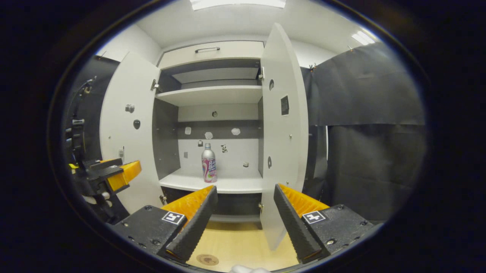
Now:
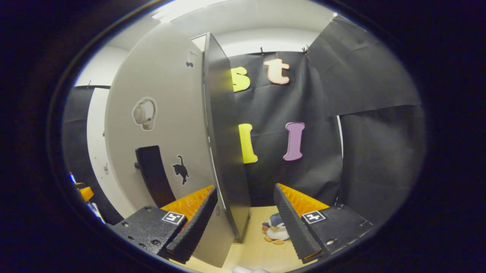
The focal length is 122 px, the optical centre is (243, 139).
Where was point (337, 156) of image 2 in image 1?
[322, 158]
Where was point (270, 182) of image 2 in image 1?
hidden
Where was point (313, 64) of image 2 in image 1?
[315, 81]
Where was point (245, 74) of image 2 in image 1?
hidden
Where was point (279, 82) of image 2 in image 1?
hidden
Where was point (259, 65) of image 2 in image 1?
hidden
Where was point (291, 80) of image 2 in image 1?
hidden
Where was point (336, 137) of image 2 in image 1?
[324, 141]
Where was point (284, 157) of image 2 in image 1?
hidden
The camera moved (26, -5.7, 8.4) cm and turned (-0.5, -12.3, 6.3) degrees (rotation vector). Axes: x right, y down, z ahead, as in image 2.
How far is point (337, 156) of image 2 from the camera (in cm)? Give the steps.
Same point in image 1: (322, 158)
Lens distortion: too large to triangulate
Depth ≈ 67.3 cm
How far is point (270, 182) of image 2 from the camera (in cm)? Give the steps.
Same point in image 1: hidden, so can't triangulate
Depth ≈ 82.5 cm
